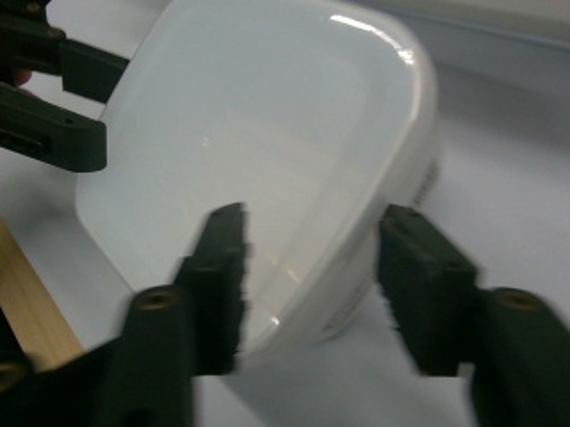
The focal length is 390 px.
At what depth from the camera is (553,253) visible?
14.3 centimetres

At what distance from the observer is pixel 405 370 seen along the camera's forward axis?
14.6cm

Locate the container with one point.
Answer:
(259, 152)

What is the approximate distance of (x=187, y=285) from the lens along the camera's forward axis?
0.228ft

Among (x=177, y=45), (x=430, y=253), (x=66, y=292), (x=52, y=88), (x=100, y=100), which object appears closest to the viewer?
(x=430, y=253)

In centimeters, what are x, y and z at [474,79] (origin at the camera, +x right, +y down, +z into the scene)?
(9.0, -6.4, 18.3)

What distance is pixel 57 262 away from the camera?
0.24 metres

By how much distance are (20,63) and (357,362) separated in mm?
200

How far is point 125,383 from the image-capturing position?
4.9 cm

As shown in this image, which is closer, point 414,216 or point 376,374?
point 414,216

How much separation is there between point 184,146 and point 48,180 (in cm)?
18.5

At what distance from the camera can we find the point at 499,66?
181 millimetres

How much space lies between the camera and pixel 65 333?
0.22 metres

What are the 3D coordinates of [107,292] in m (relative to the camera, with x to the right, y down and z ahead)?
(-0.099, 0.044, 0.215)

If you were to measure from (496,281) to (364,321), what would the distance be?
5.2cm

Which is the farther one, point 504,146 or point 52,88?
point 52,88

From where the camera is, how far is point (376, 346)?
6.03 inches

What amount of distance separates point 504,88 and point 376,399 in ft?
0.48
